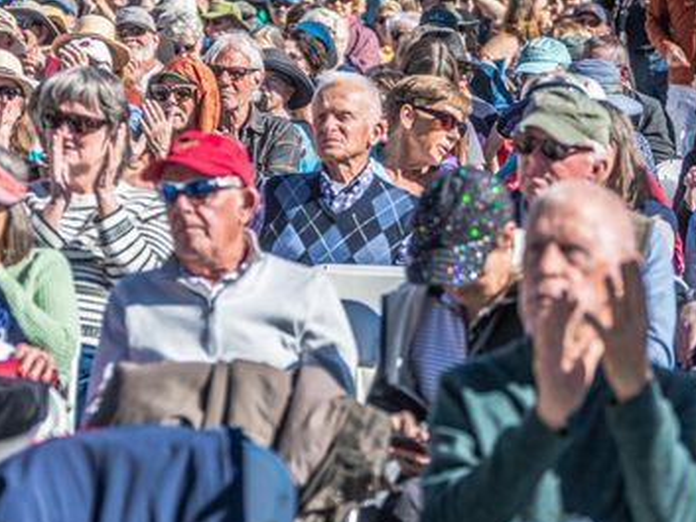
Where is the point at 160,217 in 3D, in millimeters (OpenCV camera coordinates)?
(-590, -137, 10805)

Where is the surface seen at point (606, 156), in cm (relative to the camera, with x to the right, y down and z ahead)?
(73, -30, 974)

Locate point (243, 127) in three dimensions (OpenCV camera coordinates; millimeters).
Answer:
(-479, -615, 15744)

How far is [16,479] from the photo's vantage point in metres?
7.04

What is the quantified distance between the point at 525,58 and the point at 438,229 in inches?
403

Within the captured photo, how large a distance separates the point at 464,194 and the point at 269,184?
386cm

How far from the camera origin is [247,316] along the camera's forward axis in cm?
841

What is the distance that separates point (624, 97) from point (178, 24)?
572cm

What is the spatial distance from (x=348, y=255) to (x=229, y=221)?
2725mm

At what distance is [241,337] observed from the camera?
8.37 metres

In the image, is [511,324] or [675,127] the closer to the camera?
[511,324]

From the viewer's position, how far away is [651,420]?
5.91 metres

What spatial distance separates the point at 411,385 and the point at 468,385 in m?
1.79

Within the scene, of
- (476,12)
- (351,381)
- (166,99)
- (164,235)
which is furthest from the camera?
(476,12)

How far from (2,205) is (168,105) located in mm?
5944

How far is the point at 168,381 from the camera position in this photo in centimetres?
779

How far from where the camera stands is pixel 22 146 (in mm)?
14169

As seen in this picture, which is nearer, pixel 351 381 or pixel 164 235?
pixel 351 381

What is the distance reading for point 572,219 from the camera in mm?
6138

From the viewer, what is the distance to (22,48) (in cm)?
1974

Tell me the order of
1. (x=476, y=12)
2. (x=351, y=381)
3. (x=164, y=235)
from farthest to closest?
(x=476, y=12), (x=164, y=235), (x=351, y=381)

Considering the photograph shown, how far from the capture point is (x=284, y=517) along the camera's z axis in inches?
276
